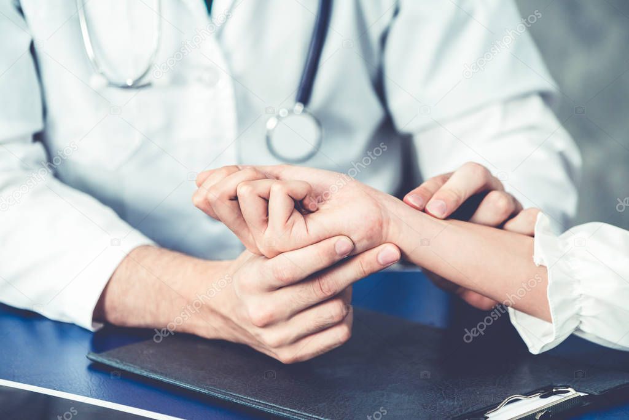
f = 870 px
The breadth of the stethoscope chest piece is about 4.5 centimeters.
In camera coordinates, the stethoscope chest piece has a depth of 70.2 centimeters.
